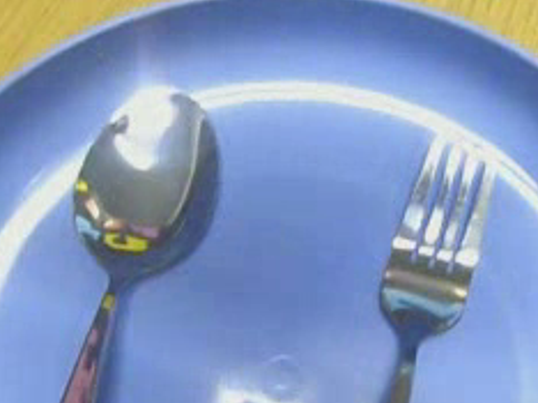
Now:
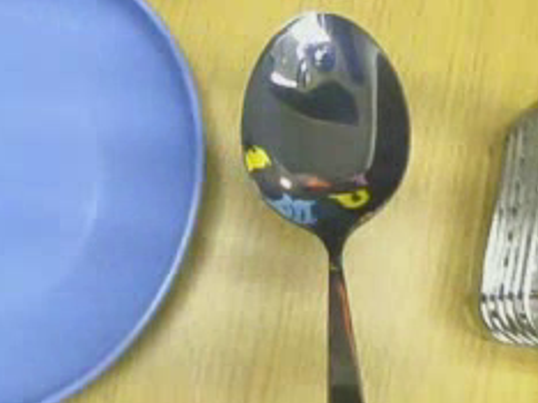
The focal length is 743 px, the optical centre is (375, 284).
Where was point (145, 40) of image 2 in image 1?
out of view
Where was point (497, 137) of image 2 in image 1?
out of view
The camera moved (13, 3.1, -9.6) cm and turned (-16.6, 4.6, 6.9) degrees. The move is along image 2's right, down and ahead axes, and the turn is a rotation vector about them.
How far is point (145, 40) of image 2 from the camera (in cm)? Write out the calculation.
Match in image 1: out of view, so can't triangulate
Depth by eye ≈ 26.2 cm
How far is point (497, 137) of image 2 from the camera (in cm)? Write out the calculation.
Match in image 1: out of view, so can't triangulate
Depth by eye ≈ 29.8 cm
